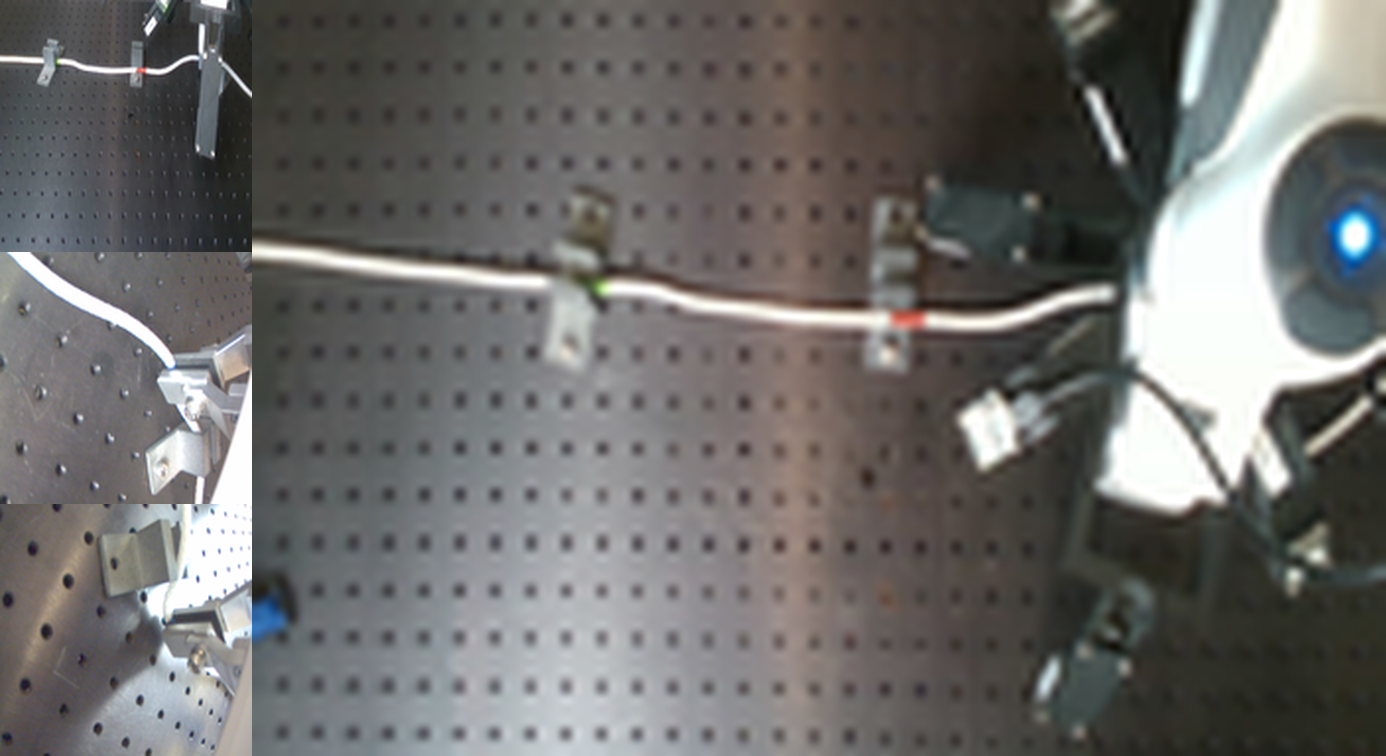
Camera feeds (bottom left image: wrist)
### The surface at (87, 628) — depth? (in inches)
4.6 inches

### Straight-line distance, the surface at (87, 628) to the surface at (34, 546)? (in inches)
1.9 inches

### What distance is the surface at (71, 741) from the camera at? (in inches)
4.4 inches

